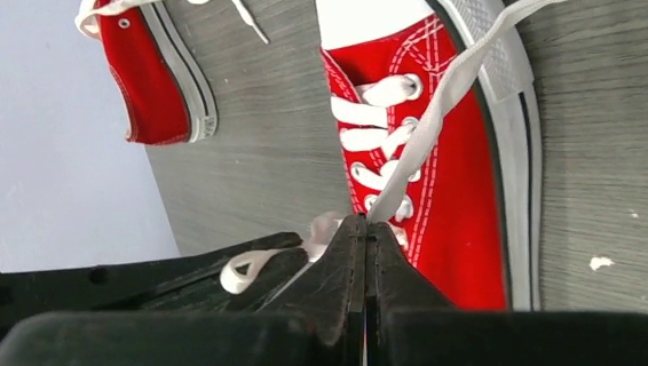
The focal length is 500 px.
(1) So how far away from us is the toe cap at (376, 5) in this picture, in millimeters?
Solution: Maybe 182 millimeters.
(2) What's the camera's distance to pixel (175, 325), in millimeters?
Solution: Somewhere near 35 millimeters.
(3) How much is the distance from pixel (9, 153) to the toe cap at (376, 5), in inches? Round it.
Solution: About 24 inches, straight-line.
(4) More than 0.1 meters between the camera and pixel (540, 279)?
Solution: yes
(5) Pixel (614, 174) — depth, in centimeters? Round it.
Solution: It's 17 centimeters away.
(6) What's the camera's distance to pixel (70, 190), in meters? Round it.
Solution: 0.67 meters, roughly.
